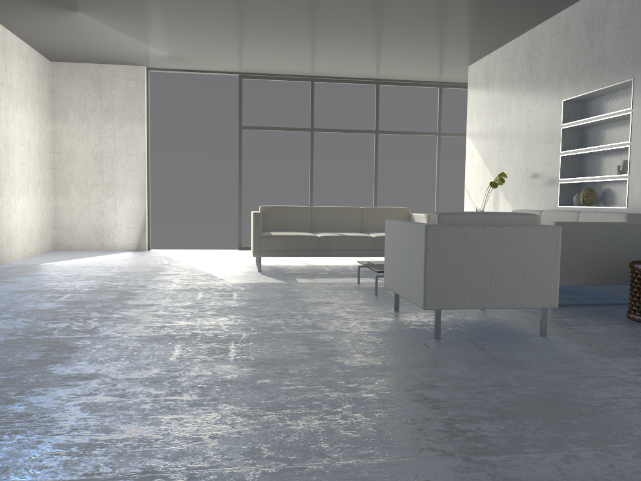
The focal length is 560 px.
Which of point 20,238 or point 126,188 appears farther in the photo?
point 126,188

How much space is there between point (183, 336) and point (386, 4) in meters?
3.65

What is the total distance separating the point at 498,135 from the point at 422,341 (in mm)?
4240

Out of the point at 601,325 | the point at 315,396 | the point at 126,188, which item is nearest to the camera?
the point at 315,396

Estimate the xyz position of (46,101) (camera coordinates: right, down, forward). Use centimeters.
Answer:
(-353, -179, 715)

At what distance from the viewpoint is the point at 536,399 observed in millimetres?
2003

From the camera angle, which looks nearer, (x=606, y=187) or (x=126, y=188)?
(x=606, y=187)

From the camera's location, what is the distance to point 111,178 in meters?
7.52

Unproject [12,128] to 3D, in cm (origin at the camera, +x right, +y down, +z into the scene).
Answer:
(-338, -123, 609)

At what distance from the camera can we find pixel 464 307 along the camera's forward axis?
113 inches

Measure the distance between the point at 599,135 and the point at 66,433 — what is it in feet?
15.9

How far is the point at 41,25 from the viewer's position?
580cm

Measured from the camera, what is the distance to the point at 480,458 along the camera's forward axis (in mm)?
1535

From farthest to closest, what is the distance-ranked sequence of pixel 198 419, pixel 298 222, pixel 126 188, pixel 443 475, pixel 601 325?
pixel 126 188, pixel 298 222, pixel 601 325, pixel 198 419, pixel 443 475

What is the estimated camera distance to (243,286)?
4.57 meters

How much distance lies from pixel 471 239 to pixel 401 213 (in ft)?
11.3

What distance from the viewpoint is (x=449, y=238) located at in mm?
2836

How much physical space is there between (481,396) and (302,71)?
637 centimetres

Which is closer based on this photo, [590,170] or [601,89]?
[601,89]

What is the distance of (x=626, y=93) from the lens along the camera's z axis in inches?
181

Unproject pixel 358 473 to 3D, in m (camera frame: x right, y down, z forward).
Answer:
(0.10, 0.60, 1.44)

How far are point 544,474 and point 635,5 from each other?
13.3 ft

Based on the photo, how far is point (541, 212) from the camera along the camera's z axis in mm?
5063
